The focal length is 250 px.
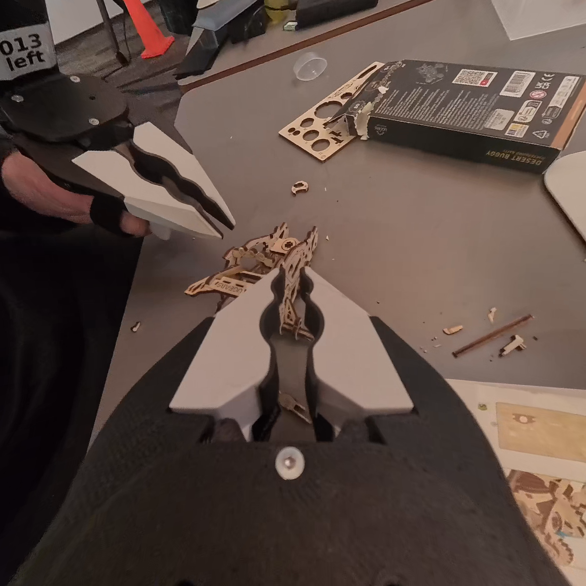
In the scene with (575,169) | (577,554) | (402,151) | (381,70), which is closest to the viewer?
(577,554)

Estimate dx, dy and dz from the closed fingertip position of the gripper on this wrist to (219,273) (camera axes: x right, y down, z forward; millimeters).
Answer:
(-50, 2, 14)

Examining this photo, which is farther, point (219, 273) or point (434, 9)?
point (434, 9)

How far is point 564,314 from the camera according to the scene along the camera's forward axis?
15.7cm

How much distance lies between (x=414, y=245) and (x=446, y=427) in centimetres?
17.4

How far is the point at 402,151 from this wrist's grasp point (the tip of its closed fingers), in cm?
19.7

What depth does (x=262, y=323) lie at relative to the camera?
0.305 ft

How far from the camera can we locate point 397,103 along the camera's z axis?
243 millimetres

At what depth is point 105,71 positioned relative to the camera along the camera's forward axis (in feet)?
9.02

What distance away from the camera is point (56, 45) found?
3.37m

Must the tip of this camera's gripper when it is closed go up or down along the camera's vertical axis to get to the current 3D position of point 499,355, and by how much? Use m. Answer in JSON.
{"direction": "down", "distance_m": 0.055}

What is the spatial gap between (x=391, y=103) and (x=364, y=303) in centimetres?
20.8

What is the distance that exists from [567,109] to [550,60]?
120 mm

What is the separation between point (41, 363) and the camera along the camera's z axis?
0.697 feet

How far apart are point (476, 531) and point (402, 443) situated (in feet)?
0.06

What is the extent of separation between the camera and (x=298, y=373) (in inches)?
7.24

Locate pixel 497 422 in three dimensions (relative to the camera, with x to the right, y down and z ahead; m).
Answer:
(0.104, 0.066, 0.125)

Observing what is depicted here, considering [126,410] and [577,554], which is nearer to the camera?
[126,410]

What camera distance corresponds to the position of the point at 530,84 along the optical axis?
213 mm

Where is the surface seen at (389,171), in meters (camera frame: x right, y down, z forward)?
(0.096, -0.121, 0.245)

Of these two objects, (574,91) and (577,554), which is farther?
(574,91)

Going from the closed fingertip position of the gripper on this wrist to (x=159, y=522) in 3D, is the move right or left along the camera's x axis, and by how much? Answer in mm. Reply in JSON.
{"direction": "left", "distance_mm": 23}

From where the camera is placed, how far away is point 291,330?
190mm

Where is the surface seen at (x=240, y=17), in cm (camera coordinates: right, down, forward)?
(-9.6, -50.1, 44.7)

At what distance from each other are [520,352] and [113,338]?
337 mm

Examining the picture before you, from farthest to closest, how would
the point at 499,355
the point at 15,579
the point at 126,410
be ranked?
the point at 499,355 → the point at 126,410 → the point at 15,579

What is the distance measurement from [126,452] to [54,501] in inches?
9.30
